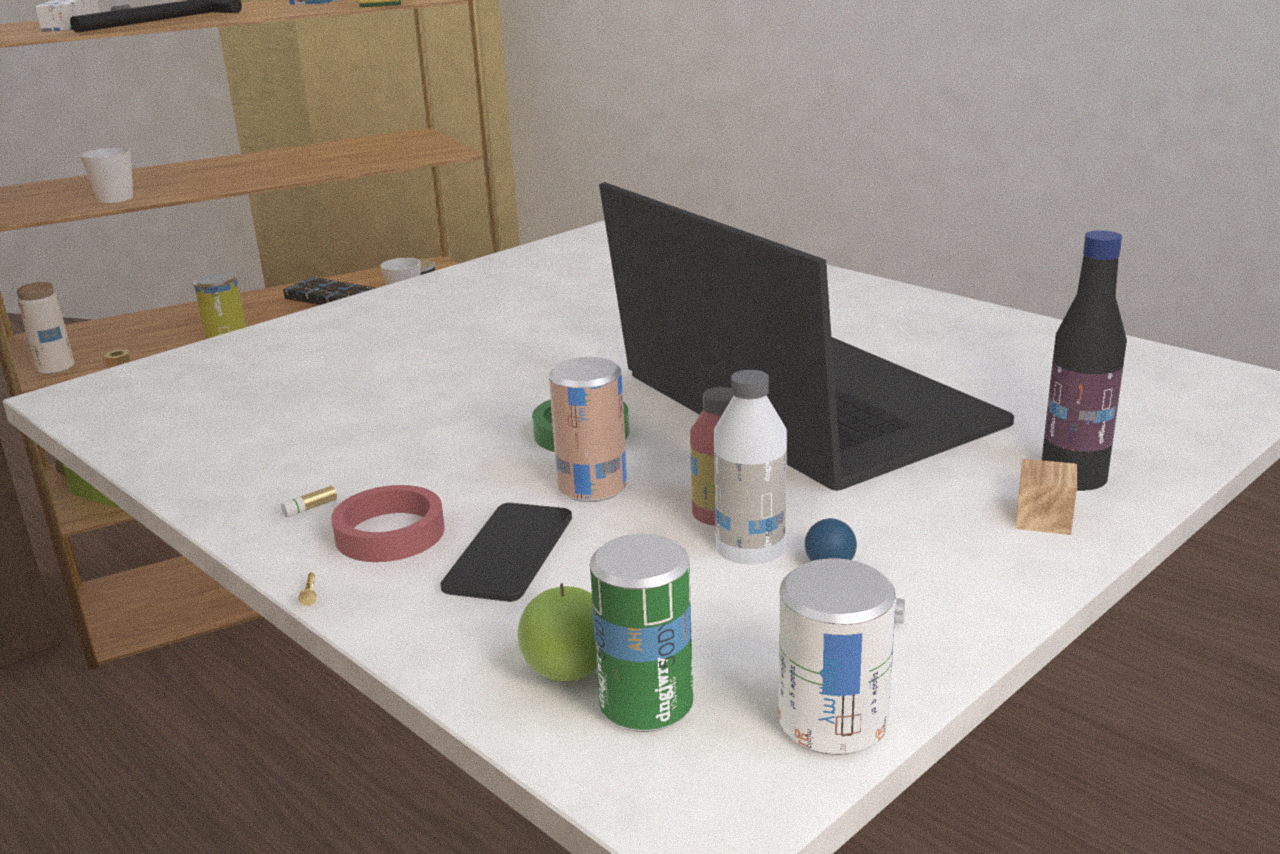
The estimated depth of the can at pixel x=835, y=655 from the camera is 75.8 cm.
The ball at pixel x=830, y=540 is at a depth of 97.5 cm.
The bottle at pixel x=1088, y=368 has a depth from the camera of 105.5 cm.
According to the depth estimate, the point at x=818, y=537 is 98.0 cm from the camera.
